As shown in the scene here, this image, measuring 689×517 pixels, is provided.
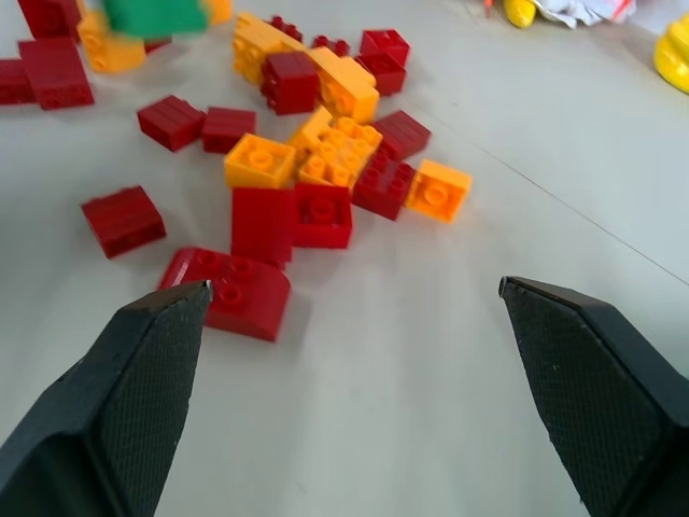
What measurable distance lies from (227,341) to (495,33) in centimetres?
44.4

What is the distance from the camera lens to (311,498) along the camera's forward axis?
16.5 centimetres

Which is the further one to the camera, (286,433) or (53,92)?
(53,92)

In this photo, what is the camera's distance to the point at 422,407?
19.3 cm

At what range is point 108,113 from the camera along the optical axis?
0.912 feet

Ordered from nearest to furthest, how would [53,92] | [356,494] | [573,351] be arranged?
[573,351]
[356,494]
[53,92]

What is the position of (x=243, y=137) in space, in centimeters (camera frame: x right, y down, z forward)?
(-5.8, -7.4, 26.3)

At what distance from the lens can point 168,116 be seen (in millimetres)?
263

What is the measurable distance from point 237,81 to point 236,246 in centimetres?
17.6

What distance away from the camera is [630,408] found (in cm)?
6.1

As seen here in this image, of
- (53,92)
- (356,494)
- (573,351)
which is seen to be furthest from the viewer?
(53,92)

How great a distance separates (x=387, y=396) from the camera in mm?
194

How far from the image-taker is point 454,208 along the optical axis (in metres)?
0.263

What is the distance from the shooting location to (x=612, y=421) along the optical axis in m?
0.065

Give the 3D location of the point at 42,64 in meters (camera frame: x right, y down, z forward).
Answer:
(-0.182, -0.119, 0.260)

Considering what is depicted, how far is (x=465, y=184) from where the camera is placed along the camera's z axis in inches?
10.10

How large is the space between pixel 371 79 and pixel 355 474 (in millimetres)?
252

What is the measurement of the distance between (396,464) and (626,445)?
0.130 m

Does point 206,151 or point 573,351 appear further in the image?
point 206,151

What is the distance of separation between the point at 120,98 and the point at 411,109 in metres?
0.217

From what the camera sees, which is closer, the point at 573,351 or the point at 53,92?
the point at 573,351

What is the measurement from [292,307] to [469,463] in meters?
0.107

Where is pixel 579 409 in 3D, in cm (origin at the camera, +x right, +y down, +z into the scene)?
(4.1, 2.6, 7.2)
